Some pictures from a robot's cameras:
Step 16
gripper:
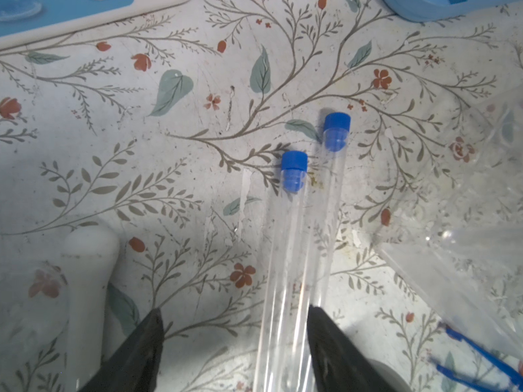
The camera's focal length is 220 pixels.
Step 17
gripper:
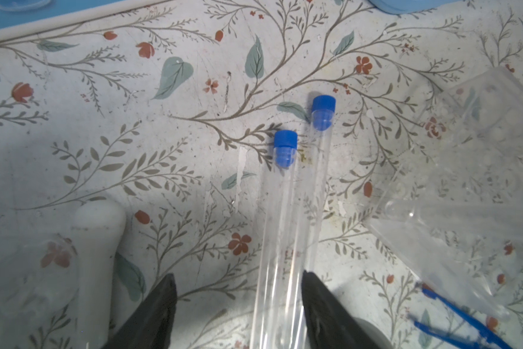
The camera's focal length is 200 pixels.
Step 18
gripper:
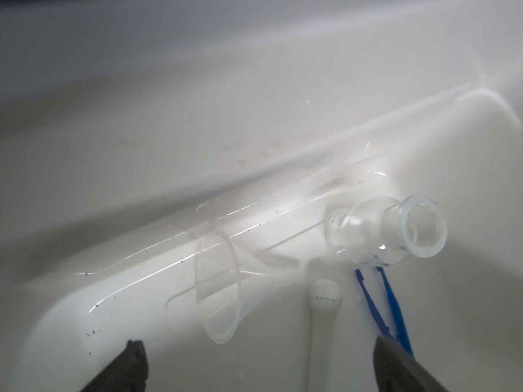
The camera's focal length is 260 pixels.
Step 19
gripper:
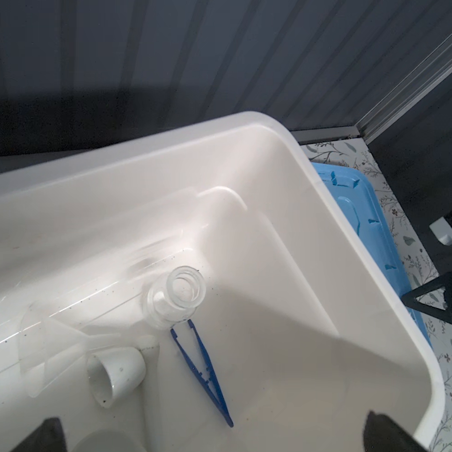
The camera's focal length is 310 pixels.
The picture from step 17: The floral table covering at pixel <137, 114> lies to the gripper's left.
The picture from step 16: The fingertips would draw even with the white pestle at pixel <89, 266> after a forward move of 1.7 centimetres.
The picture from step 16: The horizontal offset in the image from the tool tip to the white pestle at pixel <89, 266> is 6.6 centimetres left.
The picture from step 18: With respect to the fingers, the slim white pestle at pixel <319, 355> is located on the right.
